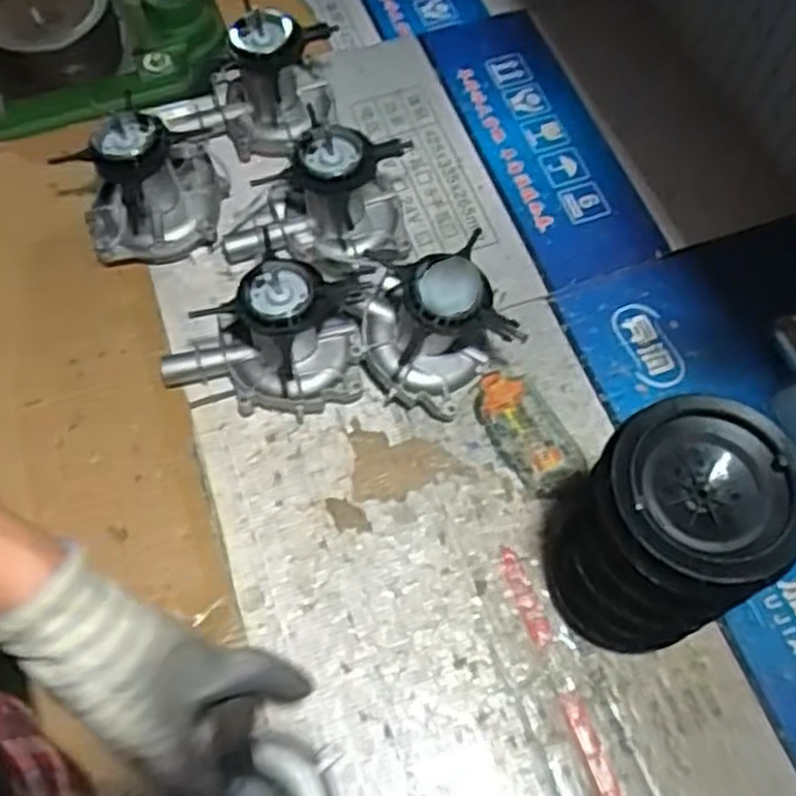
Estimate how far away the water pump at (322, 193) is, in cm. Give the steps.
Endpoints: (221, 242), (394, 242)
Real span: about 14.5 cm
Span in the image = 394 - 221 = 173 px
Focal length: about 810 px
Distance from the camera = focal length * real span / span in the image = 810 * 14.5 / 173 = 67.9 cm
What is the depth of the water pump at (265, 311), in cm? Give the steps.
Endpoints: (189, 312), (359, 395)
Real span: about 14.5 cm
Span in the image = sqrt((359 - 189)^2 + (395 - 312)^2) = 189 px
Distance from the camera = focal length * real span / span in the image = 810 * 14.5 / 189 = 62.1 cm
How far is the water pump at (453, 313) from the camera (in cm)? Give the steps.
Endpoints: (444, 253), (444, 422)
Real span: about 13.0 cm
Span in the image = 422 - 253 = 169 px
Distance from the camera = focal length * real span / span in the image = 810 * 13.0 / 169 = 62.3 cm
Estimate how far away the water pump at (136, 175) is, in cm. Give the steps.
Endpoints: (50, 164), (214, 164)
Real span: about 13.9 cm
Span in the image = 214 - 50 = 164 px
Distance from the camera = focal length * real span / span in the image = 810 * 13.9 / 164 = 68.7 cm
